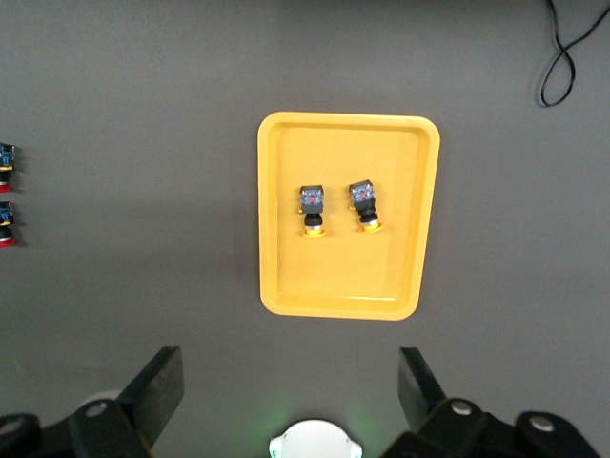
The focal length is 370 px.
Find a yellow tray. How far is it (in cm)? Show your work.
Location: (350, 272)
Edges: (342, 316), (349, 114)
Size in the image = sqrt((349 - 342)^2 + (316 - 114)^2) = 202 px
Real size ≈ 33.6 cm
Distance from the camera = focal length * real size / size in the image = 370 * 33.6 / 202 = 61.5 cm
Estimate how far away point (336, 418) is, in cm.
74.4
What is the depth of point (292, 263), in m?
0.639
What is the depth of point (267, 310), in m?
0.673
